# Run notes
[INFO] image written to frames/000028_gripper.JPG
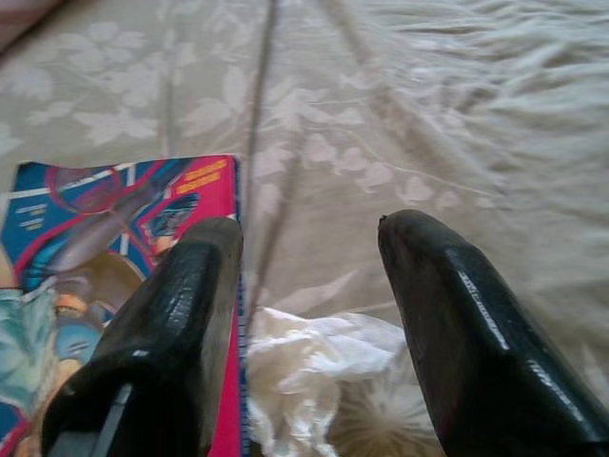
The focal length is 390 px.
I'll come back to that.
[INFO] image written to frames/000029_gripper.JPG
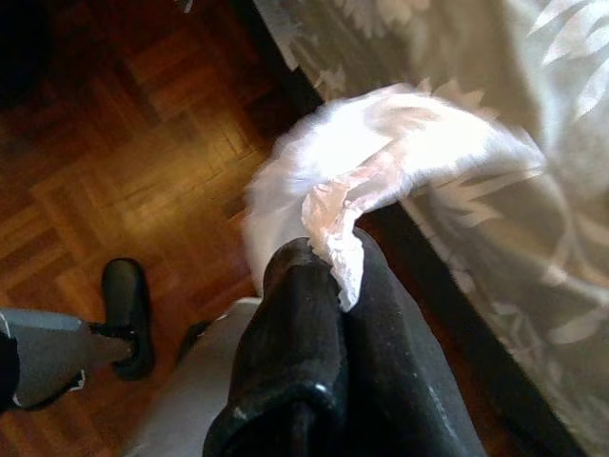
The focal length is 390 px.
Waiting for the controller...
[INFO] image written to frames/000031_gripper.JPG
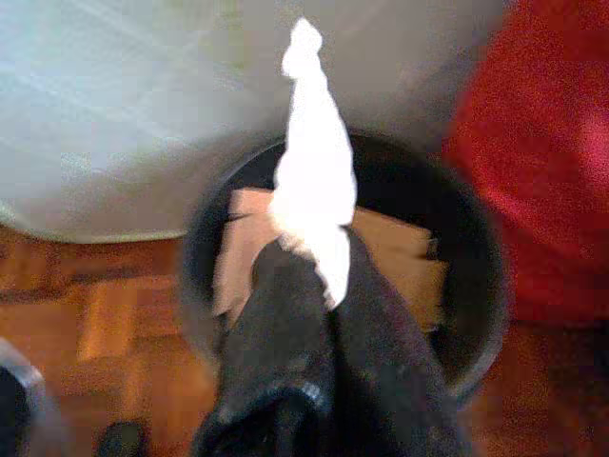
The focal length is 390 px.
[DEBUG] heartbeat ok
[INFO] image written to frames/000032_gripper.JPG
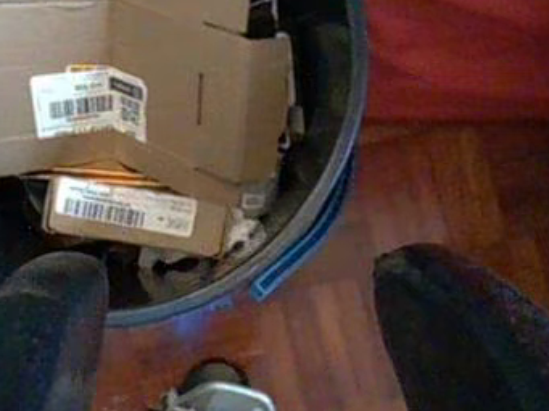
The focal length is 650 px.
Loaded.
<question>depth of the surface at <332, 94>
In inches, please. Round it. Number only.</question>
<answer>15</answer>
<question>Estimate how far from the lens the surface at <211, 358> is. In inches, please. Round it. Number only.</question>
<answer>25</answer>
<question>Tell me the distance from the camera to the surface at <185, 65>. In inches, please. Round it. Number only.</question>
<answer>17</answer>
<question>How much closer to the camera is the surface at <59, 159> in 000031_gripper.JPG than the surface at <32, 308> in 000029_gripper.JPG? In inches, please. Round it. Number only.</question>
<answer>6</answer>
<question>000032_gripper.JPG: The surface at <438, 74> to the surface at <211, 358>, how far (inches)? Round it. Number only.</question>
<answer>13</answer>
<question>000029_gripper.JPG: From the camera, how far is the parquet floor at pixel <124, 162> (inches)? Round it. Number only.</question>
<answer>26</answer>
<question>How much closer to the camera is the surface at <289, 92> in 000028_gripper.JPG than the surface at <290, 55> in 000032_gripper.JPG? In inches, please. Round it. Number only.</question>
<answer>4</answer>
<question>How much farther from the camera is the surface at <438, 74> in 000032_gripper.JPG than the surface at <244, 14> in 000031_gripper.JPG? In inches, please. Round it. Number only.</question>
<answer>7</answer>
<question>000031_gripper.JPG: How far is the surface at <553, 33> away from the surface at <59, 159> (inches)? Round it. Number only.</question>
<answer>21</answer>
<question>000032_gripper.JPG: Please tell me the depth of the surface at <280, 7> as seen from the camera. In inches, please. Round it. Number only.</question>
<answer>17</answer>
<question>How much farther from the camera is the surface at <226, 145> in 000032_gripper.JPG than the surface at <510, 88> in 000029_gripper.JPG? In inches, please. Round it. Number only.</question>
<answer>6</answer>
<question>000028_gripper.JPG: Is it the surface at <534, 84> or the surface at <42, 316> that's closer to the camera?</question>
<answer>surface at <42, 316></answer>
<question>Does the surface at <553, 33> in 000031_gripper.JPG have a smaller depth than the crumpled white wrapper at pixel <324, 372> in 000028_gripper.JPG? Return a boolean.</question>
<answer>False</answer>
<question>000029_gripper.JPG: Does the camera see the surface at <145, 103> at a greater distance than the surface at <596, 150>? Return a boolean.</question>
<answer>True</answer>
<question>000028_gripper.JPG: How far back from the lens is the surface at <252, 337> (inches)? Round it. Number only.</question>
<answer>9</answer>
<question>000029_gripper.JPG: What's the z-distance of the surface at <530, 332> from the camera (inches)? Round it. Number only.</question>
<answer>16</answer>
